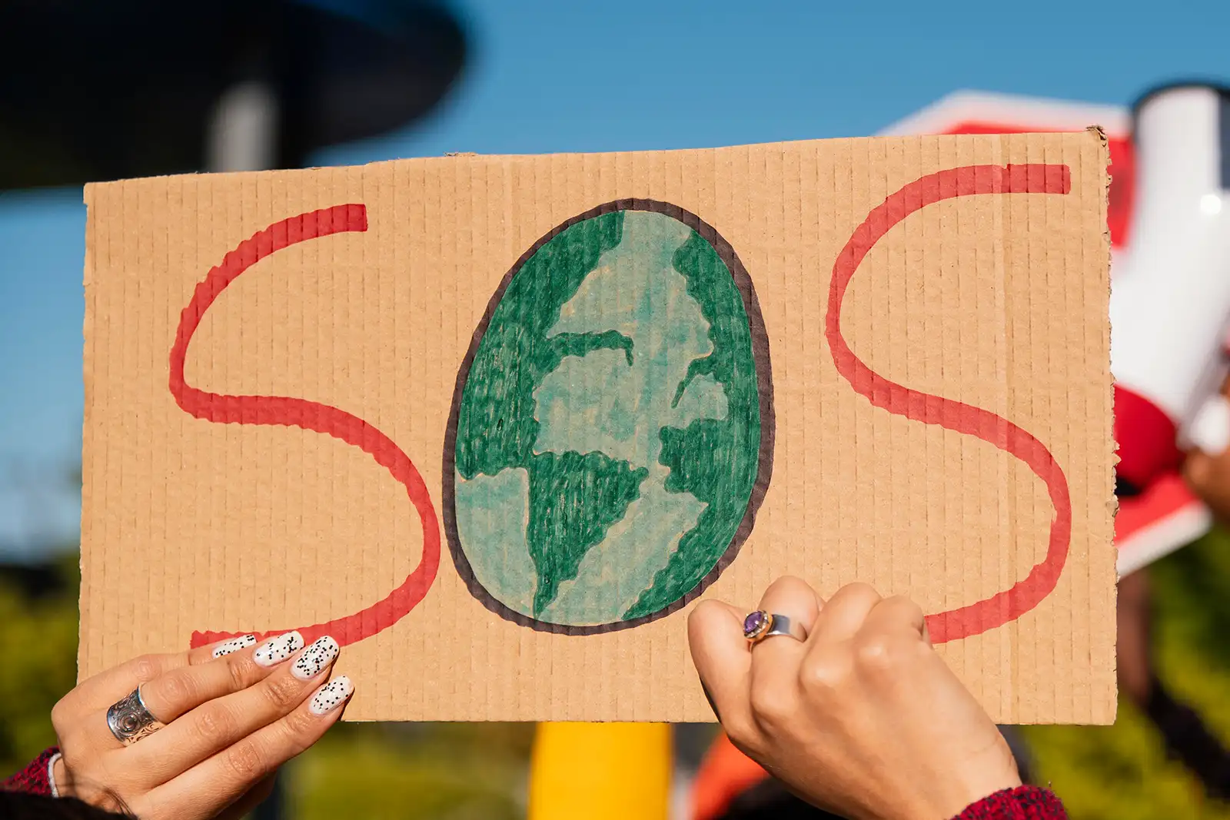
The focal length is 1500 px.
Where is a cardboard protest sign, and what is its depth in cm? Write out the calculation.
Position in the image: (604, 412)
Opposite edges: (88, 426), (1106, 405)
Size in the image = √((1106 − 88)² + (426 − 405)²) = 1018 px
Actual size ≈ 38.5 cm
Depth = focal length × actual size / size in the image = 1500 × 38.5 / 1018 = 56.7 cm
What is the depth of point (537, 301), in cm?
57.2
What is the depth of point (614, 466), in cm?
56.0
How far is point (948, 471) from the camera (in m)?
0.550
